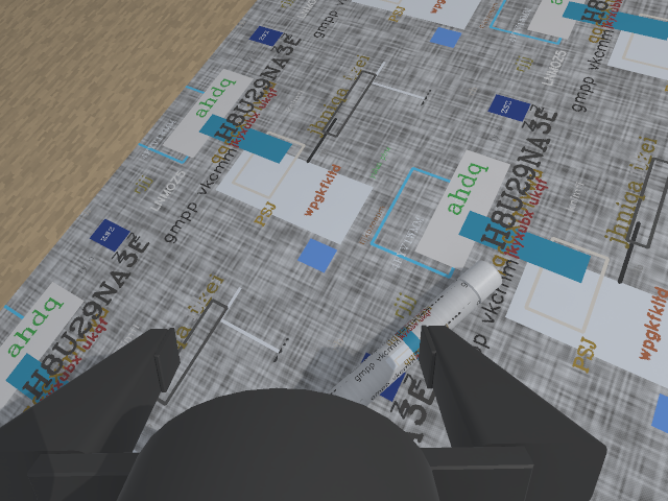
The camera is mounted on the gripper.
Give me the range from the camera to pixel [132, 310].
21.6 cm

Farther one, the marker at [408, 337] or pixel [149, 191]?
pixel [149, 191]

How far apart are the marker at [408, 337] and pixel [149, 191] in real space, point to point?
16.3 cm

From the camera, how far is pixel [7, 180]?
151.5 cm

Pixel [579, 31] and pixel [114, 80]: which of them is farther from the lens?
pixel [114, 80]

